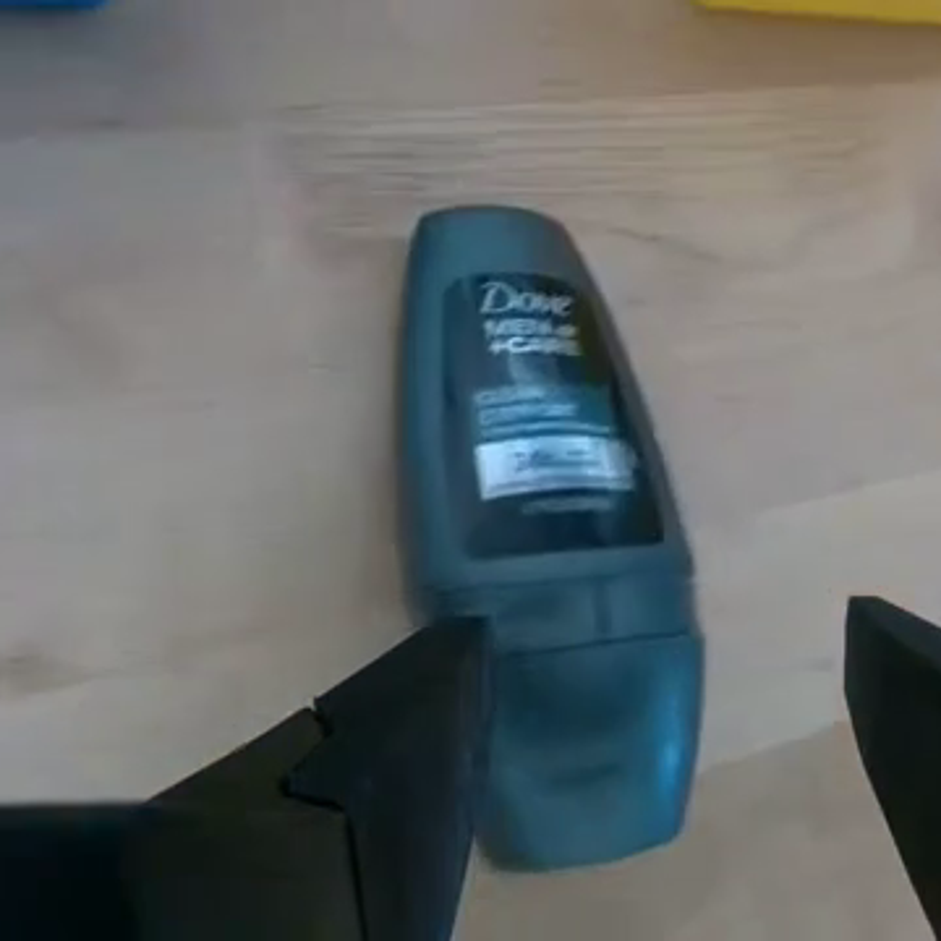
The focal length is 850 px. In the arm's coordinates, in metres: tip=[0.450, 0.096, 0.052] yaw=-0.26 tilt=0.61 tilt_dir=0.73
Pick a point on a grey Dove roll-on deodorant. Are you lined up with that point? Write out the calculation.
Grey Dove roll-on deodorant: at (542, 524)
Going straight down, the gripper lands at: (614, 625)
Error right in the image ≈ -0.010 m
Error up in the image ≈ 0.015 m
Image right, in the arm's axes = (cos(yaw), sin(yaw)) = (cos(-0.26), sin(-0.26)) = (0.966, -0.257)
Image up, in the arm's axes = (-sin(yaw), cos(yaw)) = (0.257, 0.966)
Move = error right * image right + error up * image up = -0.010 * (0.966, -0.257) + 0.015 * (0.257, 0.966) = (-0.006, 0.017) m
New position = tip + move = (0.450, 0.096) + (-0.006, 0.017) = (0.444, 0.113) m
Distance to move = sqrt((-0.006)^2 + 0.017^2) = 0.018 m
Lined up (within 0.02 m)? 0.018 < 0.02, so yes
